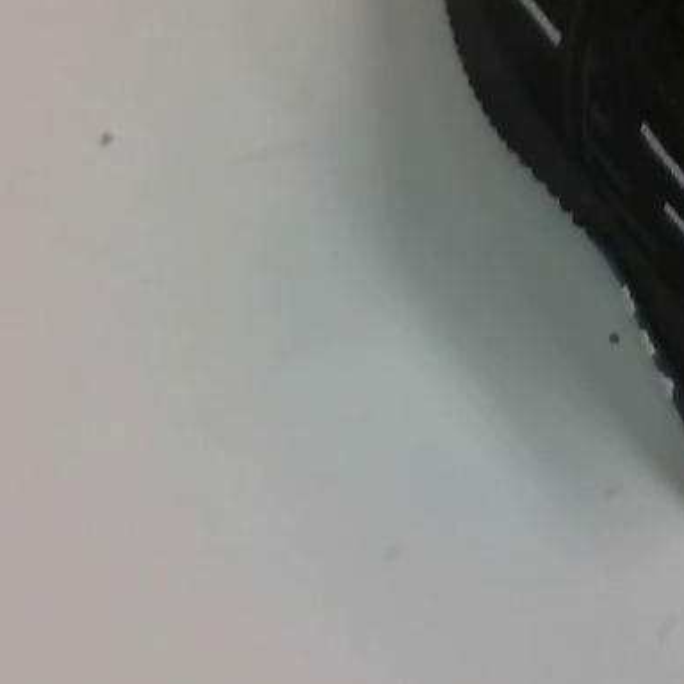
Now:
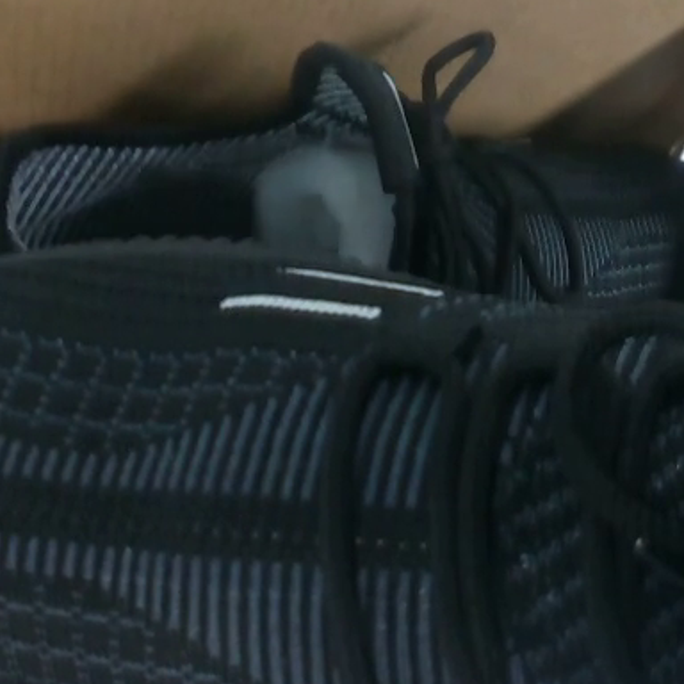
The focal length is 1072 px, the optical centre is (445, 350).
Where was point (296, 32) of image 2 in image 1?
out of view
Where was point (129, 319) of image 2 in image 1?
out of view
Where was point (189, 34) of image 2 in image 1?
out of view
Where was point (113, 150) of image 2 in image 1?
out of view
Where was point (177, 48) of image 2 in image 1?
out of view
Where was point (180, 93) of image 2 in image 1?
out of view
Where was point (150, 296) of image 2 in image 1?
out of view
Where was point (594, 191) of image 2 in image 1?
out of view
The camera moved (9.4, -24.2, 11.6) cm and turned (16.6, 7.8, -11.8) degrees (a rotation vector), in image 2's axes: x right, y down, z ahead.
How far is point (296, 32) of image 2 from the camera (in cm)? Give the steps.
Match in image 1: out of view, so can't triangulate
Depth by eye ≈ 27.8 cm
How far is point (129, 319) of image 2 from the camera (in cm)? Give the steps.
Match in image 1: out of view, so can't triangulate
Depth by eye ≈ 16.4 cm
